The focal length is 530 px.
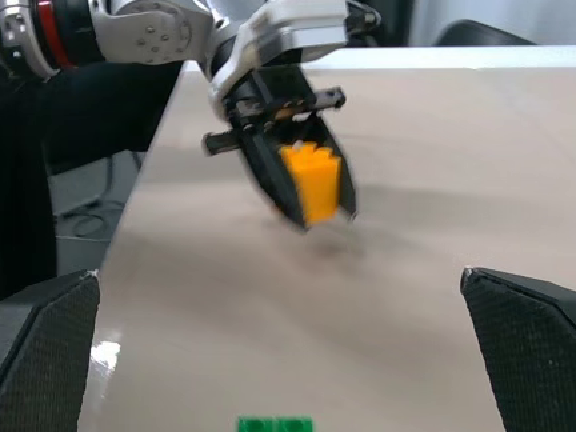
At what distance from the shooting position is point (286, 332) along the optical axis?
293 mm

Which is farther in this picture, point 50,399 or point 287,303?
point 287,303

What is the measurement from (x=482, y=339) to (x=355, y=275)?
241 mm

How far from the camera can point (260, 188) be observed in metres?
0.32

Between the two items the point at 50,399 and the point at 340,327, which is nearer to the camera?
the point at 50,399

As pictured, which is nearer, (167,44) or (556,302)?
(556,302)

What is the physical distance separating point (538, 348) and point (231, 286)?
0.840ft

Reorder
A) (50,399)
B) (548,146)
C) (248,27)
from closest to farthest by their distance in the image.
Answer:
(50,399), (248,27), (548,146)

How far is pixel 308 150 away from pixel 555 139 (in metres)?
0.33

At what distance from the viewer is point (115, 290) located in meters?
0.32

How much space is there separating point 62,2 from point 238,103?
0.481 feet

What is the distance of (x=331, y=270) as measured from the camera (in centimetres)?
34.3

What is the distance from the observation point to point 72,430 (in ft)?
0.26

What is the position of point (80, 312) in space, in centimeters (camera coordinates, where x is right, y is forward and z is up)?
(-3.5, 8.5, -1.6)

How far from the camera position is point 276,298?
317mm

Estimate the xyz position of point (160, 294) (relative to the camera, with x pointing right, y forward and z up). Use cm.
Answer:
(-7.9, 31.8, -4.8)

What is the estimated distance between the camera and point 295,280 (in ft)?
1.09

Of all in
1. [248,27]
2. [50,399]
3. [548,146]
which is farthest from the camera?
[548,146]

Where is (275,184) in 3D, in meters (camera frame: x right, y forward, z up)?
(-0.008, 0.309, 0.018)

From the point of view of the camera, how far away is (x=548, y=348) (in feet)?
0.26

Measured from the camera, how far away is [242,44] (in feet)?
0.99

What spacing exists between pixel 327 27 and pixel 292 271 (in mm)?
148

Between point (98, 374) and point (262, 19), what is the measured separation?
0.20m
